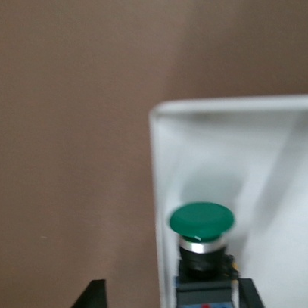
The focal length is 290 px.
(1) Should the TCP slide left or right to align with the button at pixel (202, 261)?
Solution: The button at pixel (202, 261)? right.
